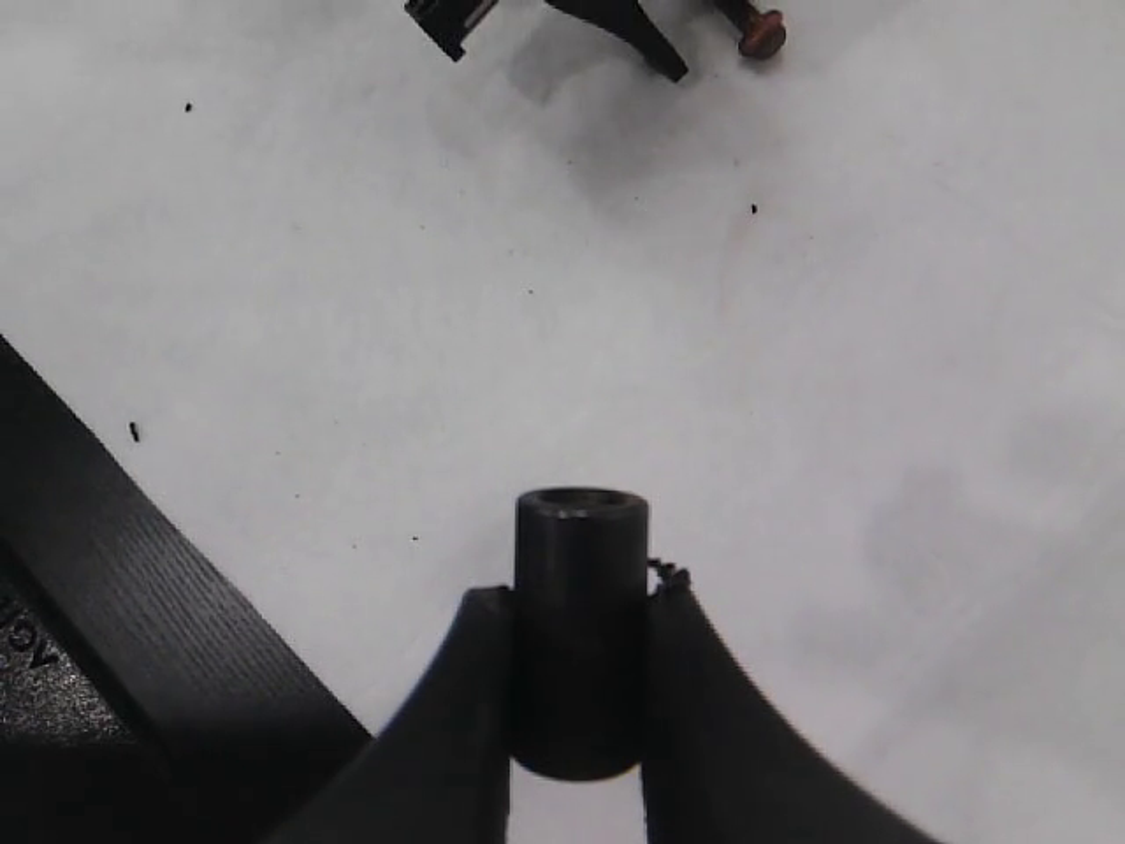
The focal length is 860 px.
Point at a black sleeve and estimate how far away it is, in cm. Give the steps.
Location: (580, 547)
Edge pixels: (576, 779), (583, 488)
Size in pixels = sqrt((583 - 576)^2 + (779 - 488)^2) = 291 px
Actual size ≈ 3.5 cm
Depth = focal length * actual size / size in pixels = 860 * 3.5 / 291 = 10.3 cm
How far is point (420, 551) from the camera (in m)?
0.338
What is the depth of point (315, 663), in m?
0.334
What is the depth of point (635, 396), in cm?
34.2
